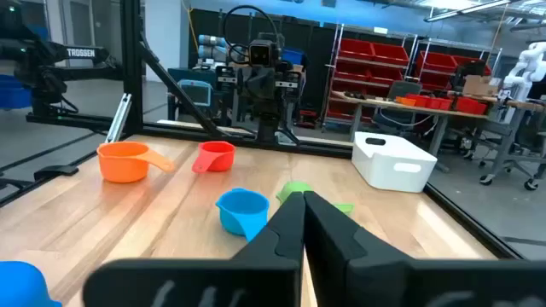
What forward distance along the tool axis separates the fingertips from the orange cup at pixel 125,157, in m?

Counting only the direction the gripper points, the orange cup at pixel 125,157 is ahead of the jaw tips by 0.329 m.

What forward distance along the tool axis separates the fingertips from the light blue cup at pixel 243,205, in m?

Counting only the direction the gripper points, the light blue cup at pixel 243,205 is ahead of the jaw tips by 0.271 m.

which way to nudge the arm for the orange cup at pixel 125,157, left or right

Relative to the gripper, the orange cup at pixel 125,157 is on the left.

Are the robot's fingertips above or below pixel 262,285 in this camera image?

In the camera image, the robot's fingertips are above pixel 262,285.

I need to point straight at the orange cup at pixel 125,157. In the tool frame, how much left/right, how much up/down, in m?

The in-plane displacement from the gripper axis to the orange cup at pixel 125,157 amounts to 0.256 m to the left and 0.108 m down.

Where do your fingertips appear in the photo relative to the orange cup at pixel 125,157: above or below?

In the photo, the fingertips are below the orange cup at pixel 125,157.

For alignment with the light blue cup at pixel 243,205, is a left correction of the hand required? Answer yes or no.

Yes.

